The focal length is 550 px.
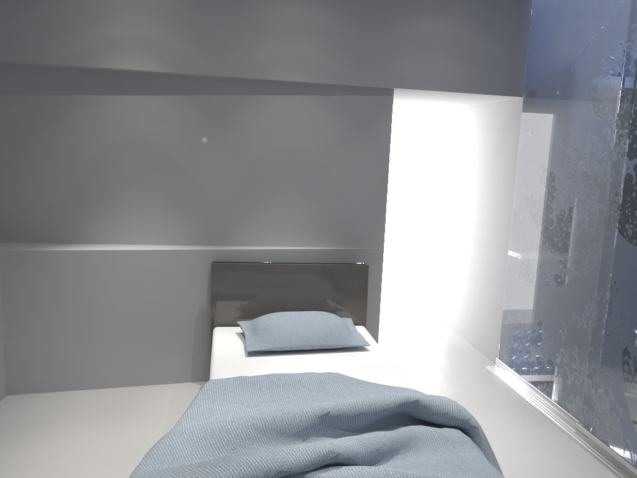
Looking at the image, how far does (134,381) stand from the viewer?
11.7 ft

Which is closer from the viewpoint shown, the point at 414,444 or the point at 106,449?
the point at 414,444

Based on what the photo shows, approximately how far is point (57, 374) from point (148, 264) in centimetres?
88

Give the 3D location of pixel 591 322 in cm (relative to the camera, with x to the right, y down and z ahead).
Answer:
(153, 47, 308)

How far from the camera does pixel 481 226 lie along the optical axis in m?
4.52

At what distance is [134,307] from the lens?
3499mm

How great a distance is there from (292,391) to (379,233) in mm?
1655

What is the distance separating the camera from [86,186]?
3.52 m

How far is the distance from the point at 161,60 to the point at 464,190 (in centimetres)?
277

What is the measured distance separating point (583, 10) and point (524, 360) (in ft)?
7.41

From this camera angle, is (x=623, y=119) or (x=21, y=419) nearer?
(x=623, y=119)

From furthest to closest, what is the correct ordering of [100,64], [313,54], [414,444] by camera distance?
[313,54]
[100,64]
[414,444]

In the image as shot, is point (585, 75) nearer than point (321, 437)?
No

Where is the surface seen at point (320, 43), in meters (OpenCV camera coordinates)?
(0.01, -1.26, 3.57)

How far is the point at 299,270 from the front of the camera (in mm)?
3609

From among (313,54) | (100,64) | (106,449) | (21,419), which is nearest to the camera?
(106,449)

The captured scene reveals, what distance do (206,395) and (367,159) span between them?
203 centimetres

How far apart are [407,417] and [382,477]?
52 cm

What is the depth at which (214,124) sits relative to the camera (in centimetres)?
359

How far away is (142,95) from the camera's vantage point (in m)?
3.49

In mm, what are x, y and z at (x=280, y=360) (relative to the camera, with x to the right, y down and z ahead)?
(-208, 658, 3002)

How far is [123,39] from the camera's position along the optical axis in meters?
3.34

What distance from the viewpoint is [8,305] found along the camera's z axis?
330 cm
